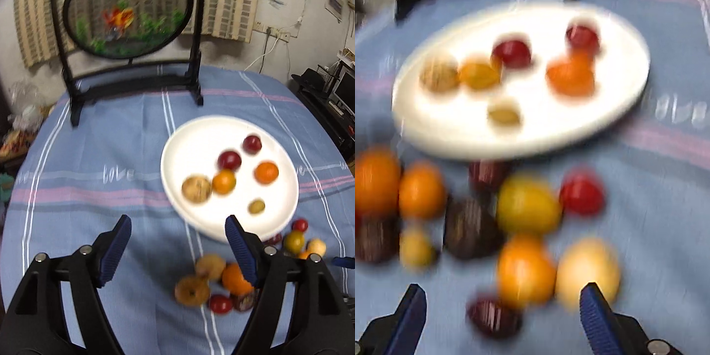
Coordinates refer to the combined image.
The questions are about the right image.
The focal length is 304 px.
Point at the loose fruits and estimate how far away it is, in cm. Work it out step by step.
Pixel: (459, 220)
Opposite edges: (473, 195), (473, 259)
Span in pixels = 259 - 195 = 64 px
Physical span: about 4.1 cm
Distance from the camera = focal length * physical span / span in pixels = 304 * 4.1 / 64 = 19.5 cm
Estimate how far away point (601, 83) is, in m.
0.26
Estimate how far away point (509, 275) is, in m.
0.17
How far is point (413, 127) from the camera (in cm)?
25.8
